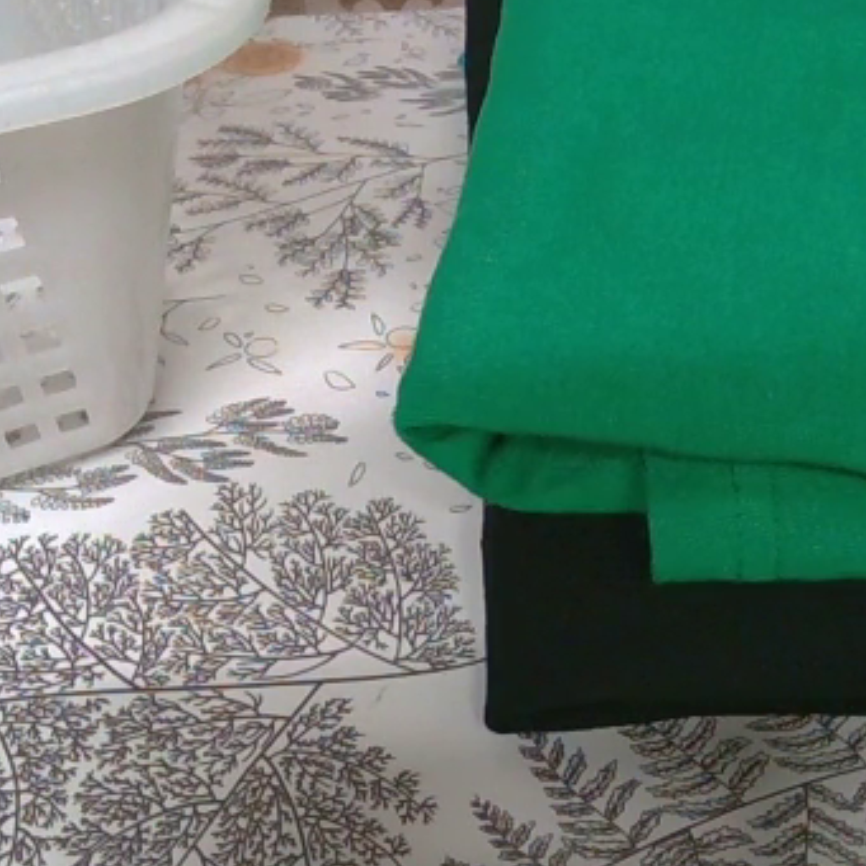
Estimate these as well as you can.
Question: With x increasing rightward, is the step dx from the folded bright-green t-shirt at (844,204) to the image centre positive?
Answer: No

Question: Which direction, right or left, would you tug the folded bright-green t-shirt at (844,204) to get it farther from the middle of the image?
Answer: Right

